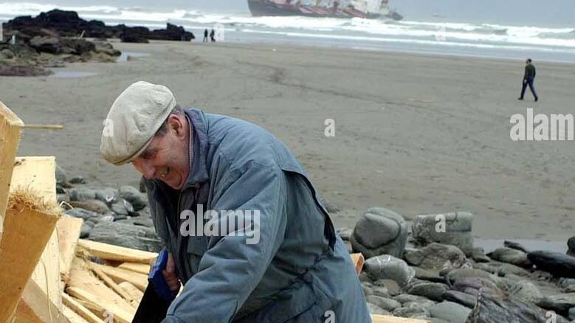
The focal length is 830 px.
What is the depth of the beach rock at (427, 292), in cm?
793.8
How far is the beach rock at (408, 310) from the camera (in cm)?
723.8
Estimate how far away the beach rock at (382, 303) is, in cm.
740.8
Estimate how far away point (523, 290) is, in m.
7.969
